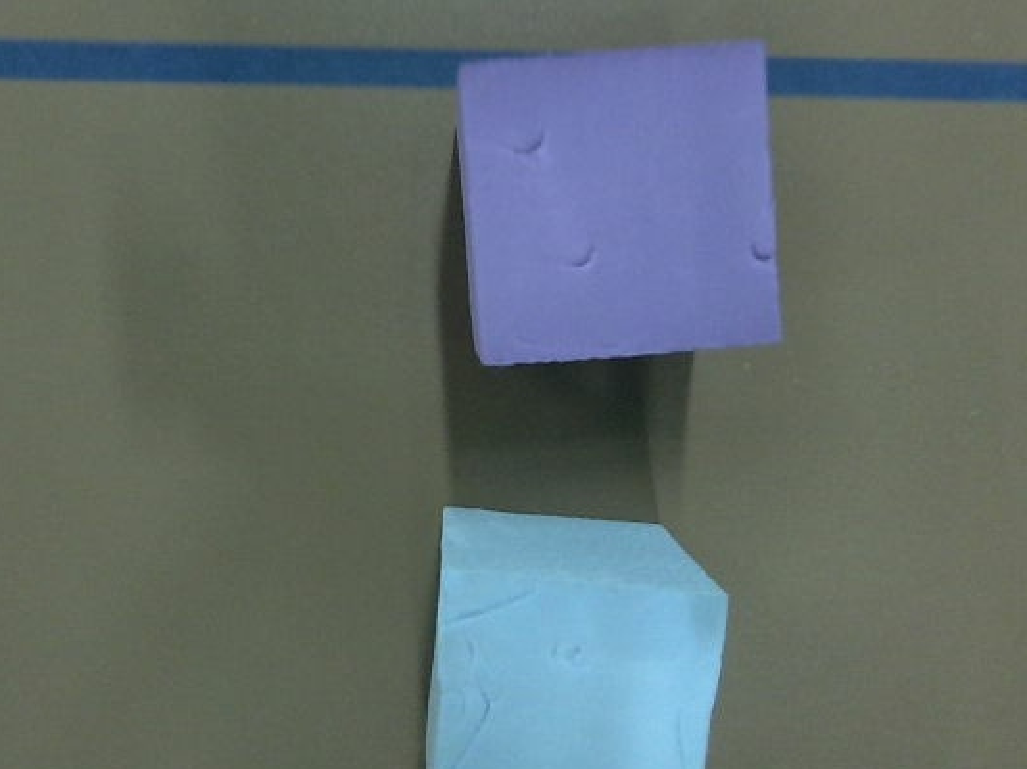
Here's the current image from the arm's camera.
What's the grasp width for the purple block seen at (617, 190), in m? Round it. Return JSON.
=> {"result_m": 0.07}
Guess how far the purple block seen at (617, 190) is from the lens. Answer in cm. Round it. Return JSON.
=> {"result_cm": 20}
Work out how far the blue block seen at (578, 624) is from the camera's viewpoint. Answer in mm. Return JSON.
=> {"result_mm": 210}
